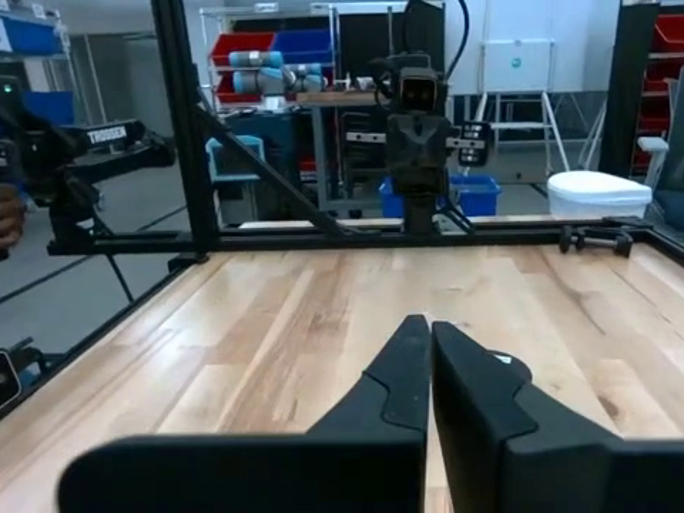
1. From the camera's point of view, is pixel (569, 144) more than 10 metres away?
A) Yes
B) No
B) No
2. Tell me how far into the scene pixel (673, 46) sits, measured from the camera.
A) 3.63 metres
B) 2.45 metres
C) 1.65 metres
A) 3.63 metres
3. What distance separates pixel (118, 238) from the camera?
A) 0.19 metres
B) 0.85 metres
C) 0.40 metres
B) 0.85 metres
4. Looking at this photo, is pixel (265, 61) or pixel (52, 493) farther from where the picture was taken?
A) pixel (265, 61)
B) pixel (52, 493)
A) pixel (265, 61)
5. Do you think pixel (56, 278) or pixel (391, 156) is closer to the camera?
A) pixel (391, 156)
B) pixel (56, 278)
A) pixel (391, 156)
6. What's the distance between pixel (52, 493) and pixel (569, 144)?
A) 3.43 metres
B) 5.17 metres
B) 5.17 metres
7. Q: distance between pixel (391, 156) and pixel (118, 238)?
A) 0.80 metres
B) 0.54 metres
B) 0.54 metres
